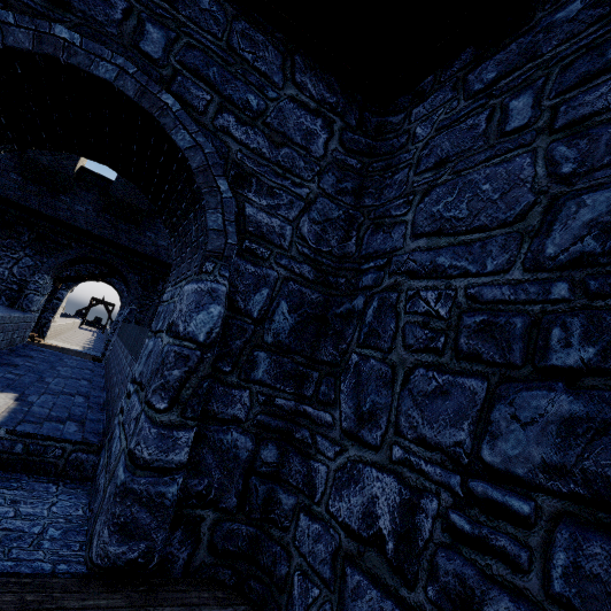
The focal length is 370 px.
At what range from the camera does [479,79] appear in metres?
3.59

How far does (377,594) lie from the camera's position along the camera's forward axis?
2.58 metres

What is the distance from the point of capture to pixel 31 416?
5.38m

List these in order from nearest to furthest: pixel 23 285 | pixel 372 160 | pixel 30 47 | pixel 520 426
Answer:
1. pixel 520 426
2. pixel 30 47
3. pixel 372 160
4. pixel 23 285

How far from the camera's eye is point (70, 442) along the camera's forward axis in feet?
15.9

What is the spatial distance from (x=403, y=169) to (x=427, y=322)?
6.67 ft

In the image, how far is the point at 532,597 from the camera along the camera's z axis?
1855 mm

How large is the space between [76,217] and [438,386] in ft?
46.6

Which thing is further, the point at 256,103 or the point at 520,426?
the point at 256,103

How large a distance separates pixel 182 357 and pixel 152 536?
1552 mm

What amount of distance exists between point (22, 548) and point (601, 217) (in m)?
5.13

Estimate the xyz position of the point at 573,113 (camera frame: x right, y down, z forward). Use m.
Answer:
(1.89, -1.36, 2.58)

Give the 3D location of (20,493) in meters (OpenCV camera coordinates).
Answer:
(-3.18, 2.08, 4.11)

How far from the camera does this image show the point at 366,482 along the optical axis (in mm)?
3010

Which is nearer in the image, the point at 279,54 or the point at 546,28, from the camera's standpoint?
the point at 546,28

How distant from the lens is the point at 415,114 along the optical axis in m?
4.39

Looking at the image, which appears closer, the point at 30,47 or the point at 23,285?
the point at 30,47

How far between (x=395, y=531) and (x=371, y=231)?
2968 mm

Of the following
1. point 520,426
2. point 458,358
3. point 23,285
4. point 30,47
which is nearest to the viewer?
point 520,426

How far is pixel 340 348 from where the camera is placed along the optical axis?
3.99 meters

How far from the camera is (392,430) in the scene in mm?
2980

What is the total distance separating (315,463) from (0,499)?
335 centimetres

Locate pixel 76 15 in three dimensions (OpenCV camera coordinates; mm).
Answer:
(-2081, -2637, 3255)
